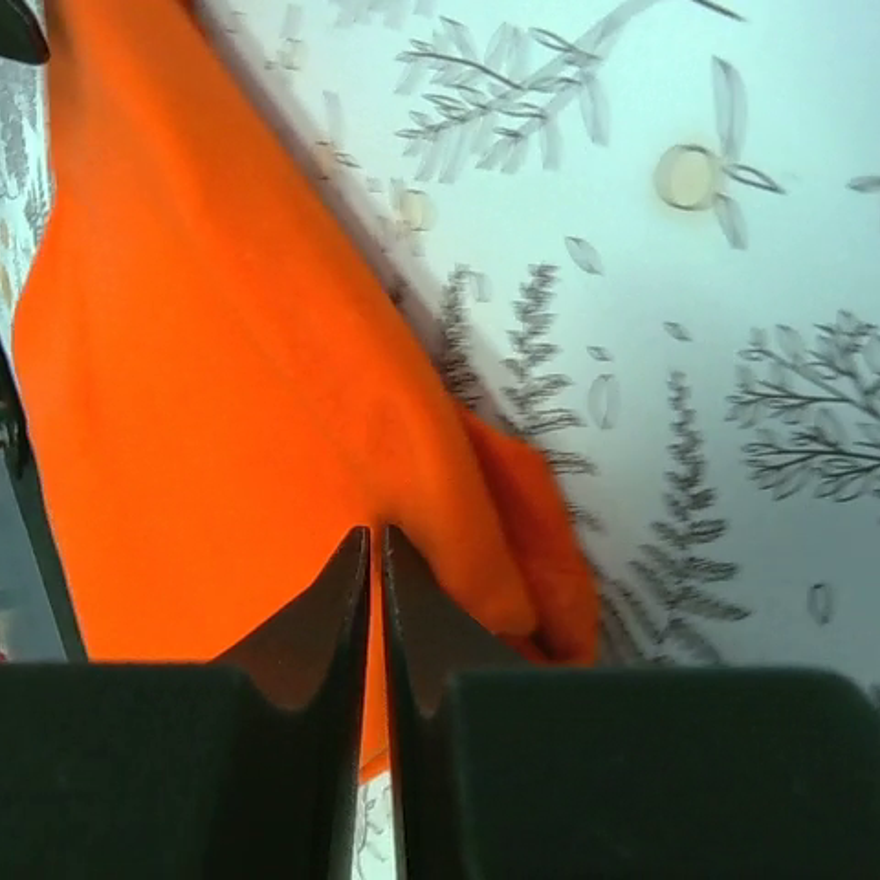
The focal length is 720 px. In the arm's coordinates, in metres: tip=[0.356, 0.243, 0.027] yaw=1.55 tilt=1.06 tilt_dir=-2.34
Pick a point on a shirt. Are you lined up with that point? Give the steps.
Shirt: at (215, 367)
Where the gripper would land if lowered vertically: (413, 530)
Error right in the picture ≈ -0.063 m
Error up in the picture ≈ 0.030 m
Picture right, in the arm's axes = (cos(yaw), sin(yaw)) = (cos(1.55), sin(1.55)) = (0.021, 1.000)
Picture up, in the arm's axes = (-sin(yaw), cos(yaw)) = (-1.000, 0.021)
Move = error right · picture right + error up · picture up = -0.063 · (0.021, 1.000) + 0.030 · (-1.000, 0.021) = (-0.031, -0.062) m
Target = tip + move = (0.356, 0.243) + (-0.031, -0.062) = (0.325, 0.181) m
Distance to move = √((-0.031)² + (-0.062)²) = 0.069 m
Lined up (within 0.02 m)? 0.069 ≥ 0.02, so no
